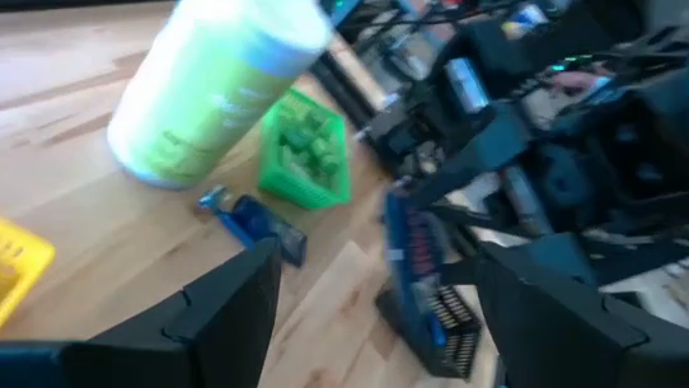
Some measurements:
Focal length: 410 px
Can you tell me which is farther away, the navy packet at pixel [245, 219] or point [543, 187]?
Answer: the navy packet at pixel [245, 219]
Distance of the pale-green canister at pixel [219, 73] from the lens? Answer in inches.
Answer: 11.9 inches
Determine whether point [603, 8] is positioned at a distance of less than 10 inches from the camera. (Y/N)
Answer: N
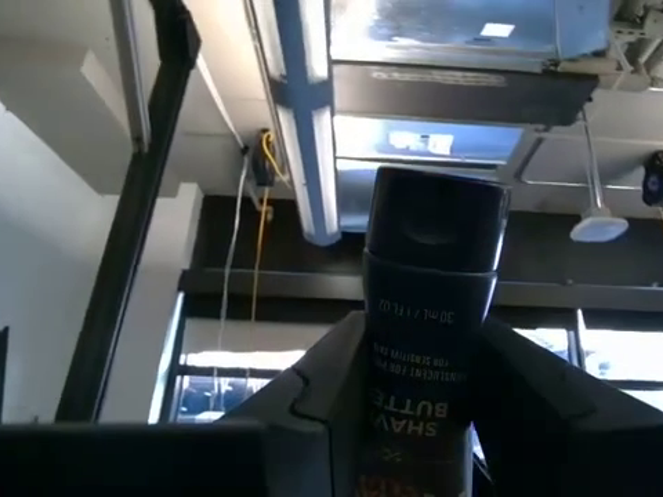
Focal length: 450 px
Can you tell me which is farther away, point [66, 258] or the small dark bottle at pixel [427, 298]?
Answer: point [66, 258]
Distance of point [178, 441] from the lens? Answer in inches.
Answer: 1.4 inches
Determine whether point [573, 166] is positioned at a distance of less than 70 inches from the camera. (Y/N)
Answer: N
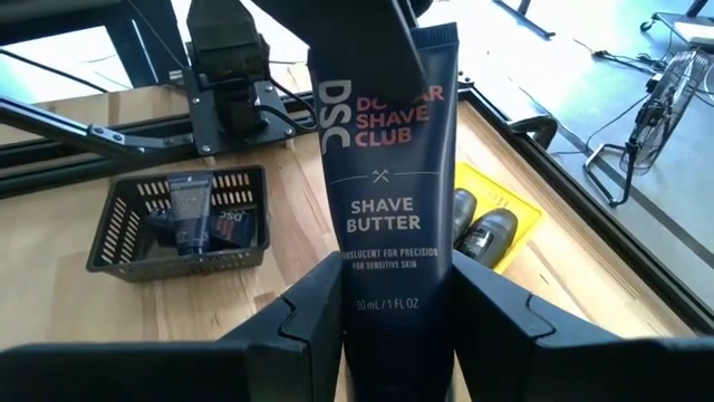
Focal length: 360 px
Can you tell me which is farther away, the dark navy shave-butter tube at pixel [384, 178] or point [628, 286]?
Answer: point [628, 286]
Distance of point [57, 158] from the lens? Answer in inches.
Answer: 17.7 inches
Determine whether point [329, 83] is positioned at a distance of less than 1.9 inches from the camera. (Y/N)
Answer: N
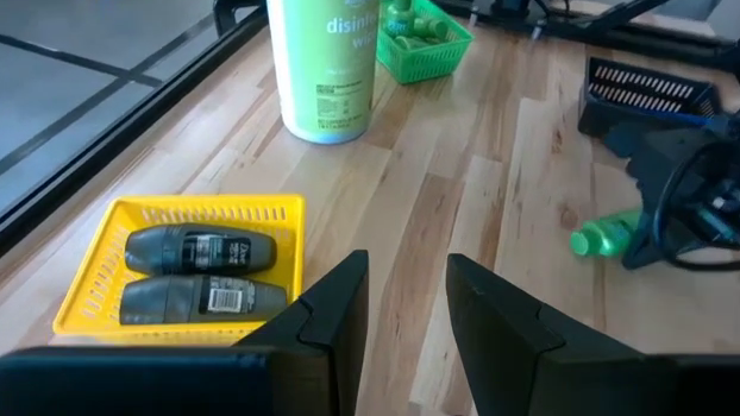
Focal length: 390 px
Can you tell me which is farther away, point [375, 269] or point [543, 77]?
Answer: point [543, 77]
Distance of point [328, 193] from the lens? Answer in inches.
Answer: 15.7 inches
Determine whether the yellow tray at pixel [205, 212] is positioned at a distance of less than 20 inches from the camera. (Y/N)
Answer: Y
